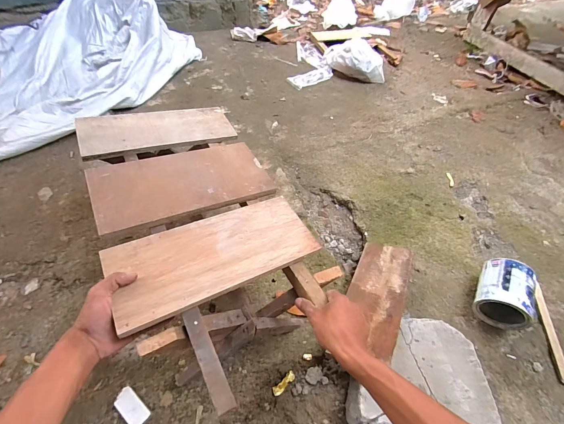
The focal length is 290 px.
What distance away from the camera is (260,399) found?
57.6 cm

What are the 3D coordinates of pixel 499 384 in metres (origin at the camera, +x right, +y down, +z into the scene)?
(0.471, 0.374, 0.634)

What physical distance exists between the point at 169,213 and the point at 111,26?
1157 millimetres

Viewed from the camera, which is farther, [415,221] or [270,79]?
[270,79]

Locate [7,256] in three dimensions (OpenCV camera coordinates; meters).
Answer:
(-0.671, 0.109, 0.711)

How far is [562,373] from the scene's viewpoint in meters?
0.652

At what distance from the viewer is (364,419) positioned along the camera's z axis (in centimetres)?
50.4

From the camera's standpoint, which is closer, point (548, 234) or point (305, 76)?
point (548, 234)

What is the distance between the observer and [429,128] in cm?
117.2

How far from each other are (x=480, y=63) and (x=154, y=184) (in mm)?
1792

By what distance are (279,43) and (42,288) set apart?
5.021ft

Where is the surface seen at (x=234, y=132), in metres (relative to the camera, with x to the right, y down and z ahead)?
(-0.123, -0.205, 0.753)

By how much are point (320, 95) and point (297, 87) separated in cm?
11.1

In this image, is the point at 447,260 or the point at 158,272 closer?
the point at 158,272

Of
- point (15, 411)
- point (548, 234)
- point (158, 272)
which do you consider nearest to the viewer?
point (15, 411)

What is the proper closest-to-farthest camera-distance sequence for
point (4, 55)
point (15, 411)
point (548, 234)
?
point (15, 411) → point (548, 234) → point (4, 55)

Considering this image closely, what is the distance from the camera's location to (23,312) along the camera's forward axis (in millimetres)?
650

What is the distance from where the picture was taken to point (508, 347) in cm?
68.1

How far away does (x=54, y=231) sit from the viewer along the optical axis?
0.756 metres

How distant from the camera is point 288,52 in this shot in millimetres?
1526

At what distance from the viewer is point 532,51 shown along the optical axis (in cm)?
172.3

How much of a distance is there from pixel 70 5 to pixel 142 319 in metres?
1.507

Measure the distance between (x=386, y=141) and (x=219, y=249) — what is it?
2.798ft
